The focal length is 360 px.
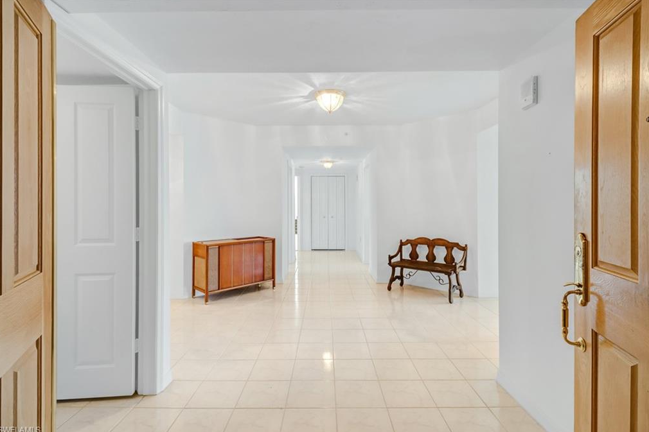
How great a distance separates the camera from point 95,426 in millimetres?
2079

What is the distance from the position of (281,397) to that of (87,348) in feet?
4.27

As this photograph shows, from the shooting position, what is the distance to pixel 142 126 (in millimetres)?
2379

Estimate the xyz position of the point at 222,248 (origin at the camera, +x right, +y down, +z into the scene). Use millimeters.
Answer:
(-1391, 436, 4861)

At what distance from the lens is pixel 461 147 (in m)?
5.19

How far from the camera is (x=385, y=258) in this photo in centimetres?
586

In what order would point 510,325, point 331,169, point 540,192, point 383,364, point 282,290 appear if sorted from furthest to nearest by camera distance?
1. point 331,169
2. point 282,290
3. point 383,364
4. point 510,325
5. point 540,192

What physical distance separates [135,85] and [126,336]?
5.40ft

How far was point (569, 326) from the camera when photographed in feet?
6.20

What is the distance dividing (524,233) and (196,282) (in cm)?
411

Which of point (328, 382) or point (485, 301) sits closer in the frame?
point (328, 382)

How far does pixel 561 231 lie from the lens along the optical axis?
1868 mm

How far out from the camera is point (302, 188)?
10.5 metres

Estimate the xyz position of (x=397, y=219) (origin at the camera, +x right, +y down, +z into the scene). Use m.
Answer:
(1.18, 0.06, 5.81)

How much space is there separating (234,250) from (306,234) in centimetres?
559

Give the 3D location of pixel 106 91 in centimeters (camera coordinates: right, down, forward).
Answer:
(-141, -81, 232)

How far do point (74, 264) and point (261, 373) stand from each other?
1496mm

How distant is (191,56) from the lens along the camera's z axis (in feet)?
7.48

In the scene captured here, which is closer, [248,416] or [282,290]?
[248,416]

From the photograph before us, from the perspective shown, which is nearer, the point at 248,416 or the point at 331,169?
the point at 248,416

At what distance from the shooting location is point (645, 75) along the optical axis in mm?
951

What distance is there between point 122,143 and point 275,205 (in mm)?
3646

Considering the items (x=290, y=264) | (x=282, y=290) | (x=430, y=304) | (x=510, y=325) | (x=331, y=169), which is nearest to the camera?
(x=510, y=325)
